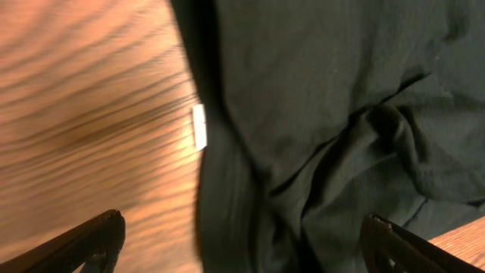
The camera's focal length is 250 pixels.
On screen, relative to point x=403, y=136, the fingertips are lower.
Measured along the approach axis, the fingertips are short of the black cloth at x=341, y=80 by 10.3 cm.
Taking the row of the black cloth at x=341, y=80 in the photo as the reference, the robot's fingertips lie below it.
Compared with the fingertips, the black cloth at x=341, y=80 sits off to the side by 7.0 cm to the right.
